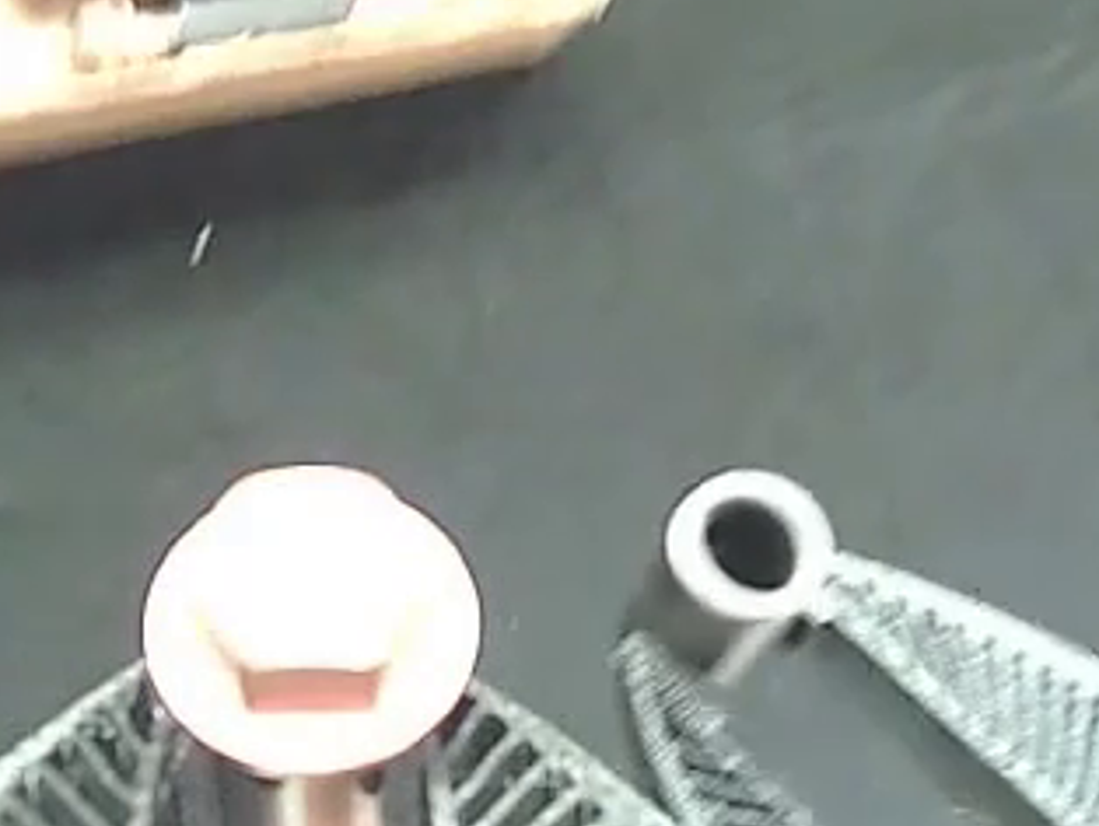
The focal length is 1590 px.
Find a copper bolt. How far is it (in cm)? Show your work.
Position in the image: (309, 621)
Endpoints: (147, 667), (405, 754)
Size in the image = √((405 − 147)² + (754 − 667)²) = 272 px
Physical size ≈ 1.9 cm
Depth = focal length × physical size / size in the image = 1590 × 1.9 / 272 = 11.1 cm
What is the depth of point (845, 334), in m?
0.358
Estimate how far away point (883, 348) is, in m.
0.361
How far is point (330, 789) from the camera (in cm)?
11.4
